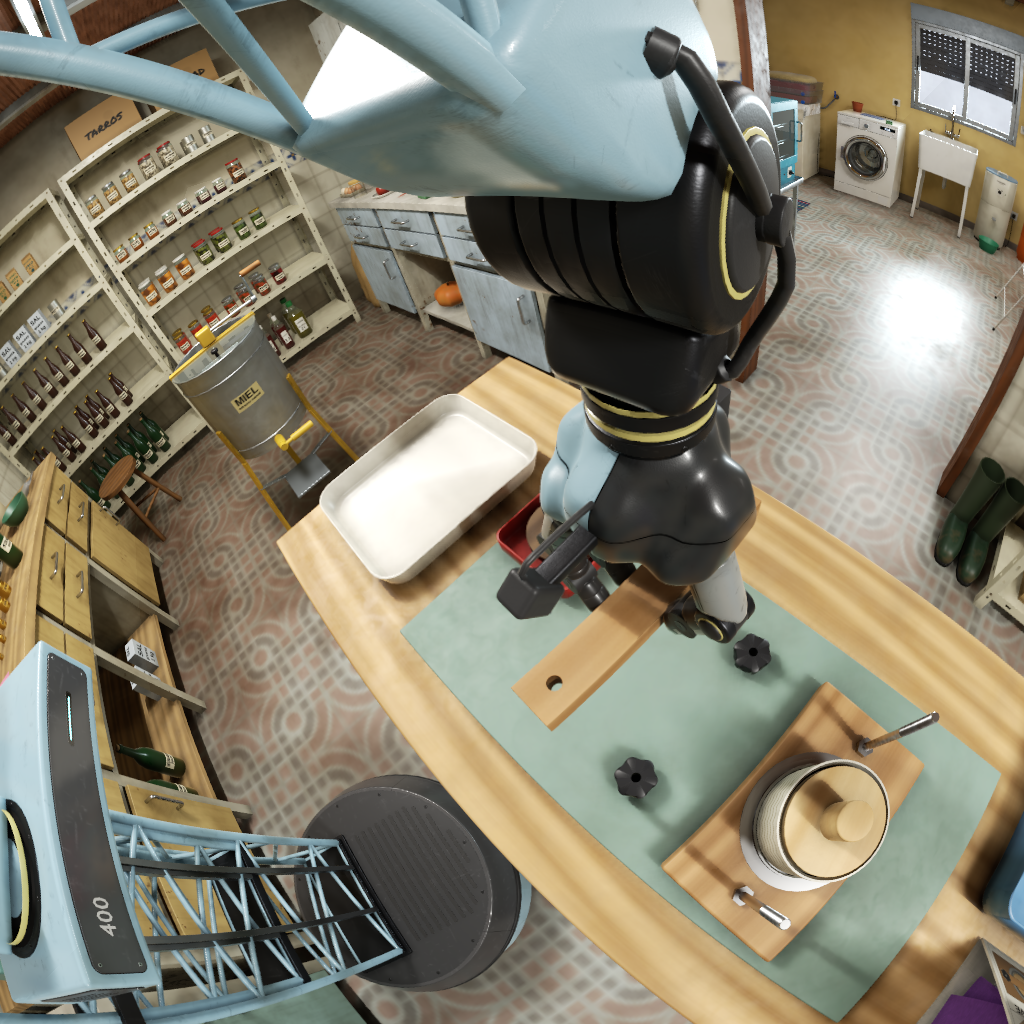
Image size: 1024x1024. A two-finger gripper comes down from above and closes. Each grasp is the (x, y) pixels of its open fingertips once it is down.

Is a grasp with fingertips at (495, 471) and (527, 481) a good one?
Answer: No

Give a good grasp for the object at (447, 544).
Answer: [[446, 529], [482, 539]]

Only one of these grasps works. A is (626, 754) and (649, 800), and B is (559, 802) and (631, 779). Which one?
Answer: A

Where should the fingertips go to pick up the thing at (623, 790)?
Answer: [[604, 774], [665, 782]]

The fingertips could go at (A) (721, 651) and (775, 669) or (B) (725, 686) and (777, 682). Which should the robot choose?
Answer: A

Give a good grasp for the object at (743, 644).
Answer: [[727, 642], [772, 673]]

